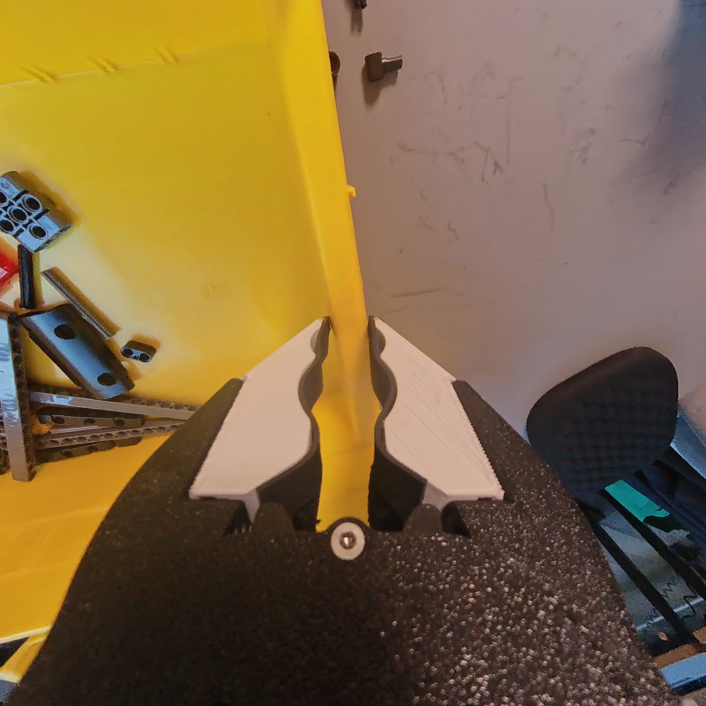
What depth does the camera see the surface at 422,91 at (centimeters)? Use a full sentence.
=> Relative to the camera, the surface at 422,91 sits at a depth of 13.8 cm.
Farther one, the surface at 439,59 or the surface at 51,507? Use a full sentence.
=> Between the surface at 439,59 and the surface at 51,507, the more distant from the lens is the surface at 51,507.
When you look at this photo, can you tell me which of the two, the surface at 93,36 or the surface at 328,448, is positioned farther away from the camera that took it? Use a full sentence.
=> From the camera's viewpoint, the farther of the surface at 93,36 and the surface at 328,448 is the surface at 328,448.
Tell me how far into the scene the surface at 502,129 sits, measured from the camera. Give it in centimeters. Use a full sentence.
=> Looking through the camera, the surface at 502,129 is about 15.1 cm away.
